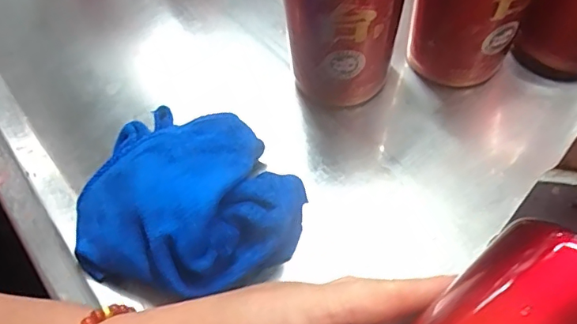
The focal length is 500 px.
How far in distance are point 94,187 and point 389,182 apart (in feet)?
1.041

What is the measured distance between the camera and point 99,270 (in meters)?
0.313

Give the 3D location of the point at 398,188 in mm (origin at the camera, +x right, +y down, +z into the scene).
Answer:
(119, 29, 542)

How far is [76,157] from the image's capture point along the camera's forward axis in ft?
1.251

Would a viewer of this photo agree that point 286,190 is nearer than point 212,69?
Yes

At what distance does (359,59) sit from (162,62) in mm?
173

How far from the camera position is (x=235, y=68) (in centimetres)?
43.6

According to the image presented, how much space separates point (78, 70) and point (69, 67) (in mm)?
12

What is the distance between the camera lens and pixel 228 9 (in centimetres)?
45.2

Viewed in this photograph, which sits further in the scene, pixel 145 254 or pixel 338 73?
pixel 338 73

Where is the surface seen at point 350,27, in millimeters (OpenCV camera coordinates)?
(38, -82, 307)

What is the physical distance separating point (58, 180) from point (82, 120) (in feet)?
0.177

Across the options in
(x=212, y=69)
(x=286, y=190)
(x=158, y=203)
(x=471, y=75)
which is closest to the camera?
(x=158, y=203)

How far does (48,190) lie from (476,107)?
39.0 centimetres

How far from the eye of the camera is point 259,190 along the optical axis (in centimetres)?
30.4

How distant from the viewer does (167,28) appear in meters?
0.436

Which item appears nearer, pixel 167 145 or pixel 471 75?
pixel 167 145

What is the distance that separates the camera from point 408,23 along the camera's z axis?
0.383 m

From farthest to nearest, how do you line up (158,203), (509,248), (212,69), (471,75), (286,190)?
(212,69)
(471,75)
(286,190)
(158,203)
(509,248)

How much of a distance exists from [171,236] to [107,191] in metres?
0.060

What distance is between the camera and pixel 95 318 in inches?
8.54

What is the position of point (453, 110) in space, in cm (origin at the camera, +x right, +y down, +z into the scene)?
(16.4, -5.2, 50.2)

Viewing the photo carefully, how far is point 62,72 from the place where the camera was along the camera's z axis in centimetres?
41.7
